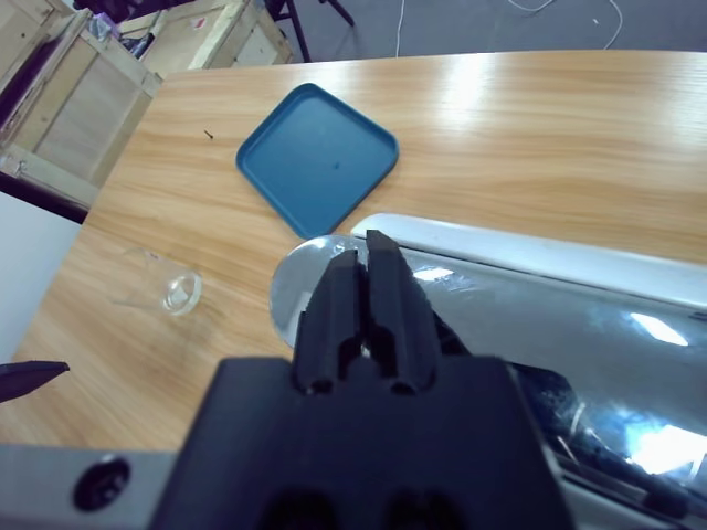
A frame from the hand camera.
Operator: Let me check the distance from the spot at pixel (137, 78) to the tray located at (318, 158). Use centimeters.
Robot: 89.3 centimeters
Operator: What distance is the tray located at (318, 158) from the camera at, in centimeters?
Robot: 44.5 centimeters
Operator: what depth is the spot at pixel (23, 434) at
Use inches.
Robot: 20.1 inches
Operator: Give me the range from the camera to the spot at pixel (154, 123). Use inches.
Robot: 25.7 inches
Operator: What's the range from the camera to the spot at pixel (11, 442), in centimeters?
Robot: 51.9 centimeters
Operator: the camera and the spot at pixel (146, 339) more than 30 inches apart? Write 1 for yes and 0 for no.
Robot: 0
